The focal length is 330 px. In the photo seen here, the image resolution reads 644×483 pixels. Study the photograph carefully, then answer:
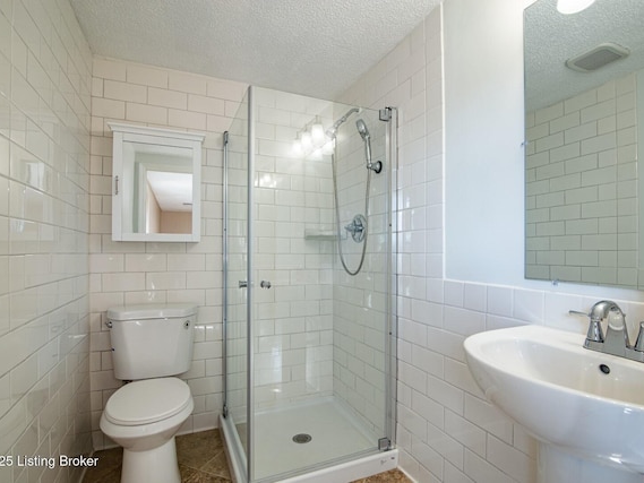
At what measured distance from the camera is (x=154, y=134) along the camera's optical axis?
2.03m

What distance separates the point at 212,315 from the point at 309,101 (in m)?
1.50

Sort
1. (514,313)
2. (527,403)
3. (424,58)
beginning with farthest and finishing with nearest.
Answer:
(424,58) → (514,313) → (527,403)

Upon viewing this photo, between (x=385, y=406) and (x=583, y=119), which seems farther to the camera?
(x=385, y=406)

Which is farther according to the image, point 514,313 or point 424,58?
point 424,58

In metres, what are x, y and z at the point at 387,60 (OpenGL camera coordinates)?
(0.39, 1.08, -1.95)

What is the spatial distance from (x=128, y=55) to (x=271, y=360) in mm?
2013

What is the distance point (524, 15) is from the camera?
1.19 m

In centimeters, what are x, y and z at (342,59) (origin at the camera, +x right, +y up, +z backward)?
(13, 112, -202)

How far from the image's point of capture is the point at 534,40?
3.81 ft

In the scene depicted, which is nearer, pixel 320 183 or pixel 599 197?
pixel 599 197

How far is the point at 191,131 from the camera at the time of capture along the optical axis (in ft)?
7.23

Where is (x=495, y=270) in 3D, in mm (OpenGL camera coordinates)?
(697, -118, -1301)

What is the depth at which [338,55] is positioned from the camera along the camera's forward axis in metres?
1.99

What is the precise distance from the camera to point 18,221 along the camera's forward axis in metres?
1.09

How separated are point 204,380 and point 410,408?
4.44ft

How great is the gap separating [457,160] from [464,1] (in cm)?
69

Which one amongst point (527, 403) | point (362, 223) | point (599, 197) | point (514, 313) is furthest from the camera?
point (362, 223)

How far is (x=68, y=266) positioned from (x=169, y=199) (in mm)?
670

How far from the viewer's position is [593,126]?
100 cm

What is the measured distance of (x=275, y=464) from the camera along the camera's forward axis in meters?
1.62

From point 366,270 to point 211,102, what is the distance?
5.08ft

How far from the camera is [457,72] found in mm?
1464
